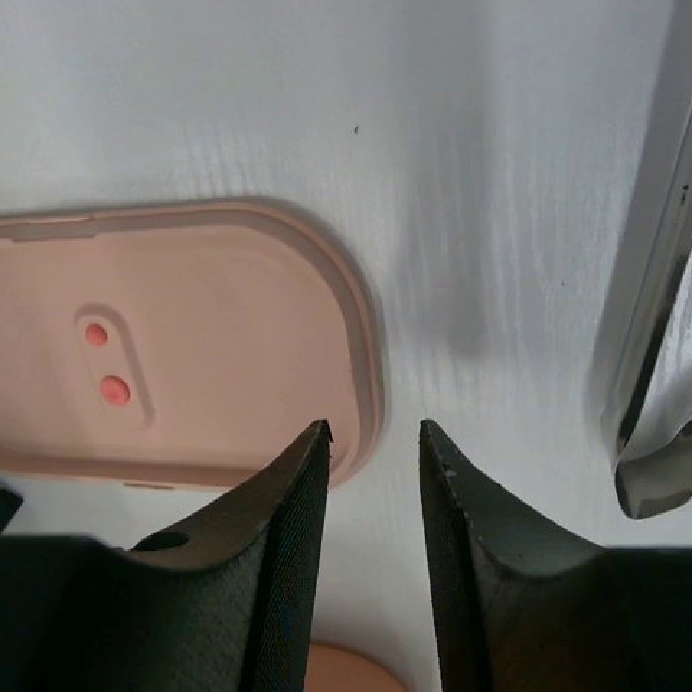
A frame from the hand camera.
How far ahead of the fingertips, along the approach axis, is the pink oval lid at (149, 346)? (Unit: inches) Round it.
2 in more.
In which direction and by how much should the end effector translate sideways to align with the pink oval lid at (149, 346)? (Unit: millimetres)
Approximately 77 mm to the left.
